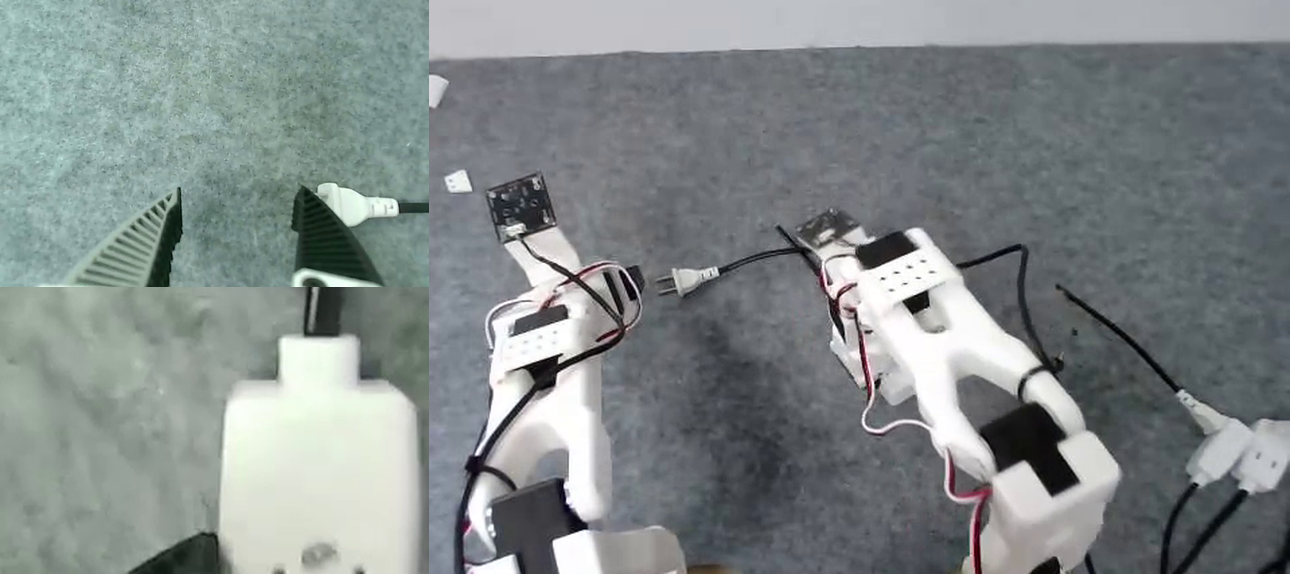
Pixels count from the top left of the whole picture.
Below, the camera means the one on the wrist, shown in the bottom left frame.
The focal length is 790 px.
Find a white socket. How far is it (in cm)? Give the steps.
Pixel: (320, 492)
Opposite edges: (218, 522), (419, 522)
Apparent size = 419 − 218 = 201 px
Physical size ≈ 3.0 cm
Depth = focal length × physical size / apparent size = 790 × 3.0 / 201 = 11.8 cm
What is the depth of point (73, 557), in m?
0.148
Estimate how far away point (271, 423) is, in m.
0.115
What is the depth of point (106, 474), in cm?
13.8
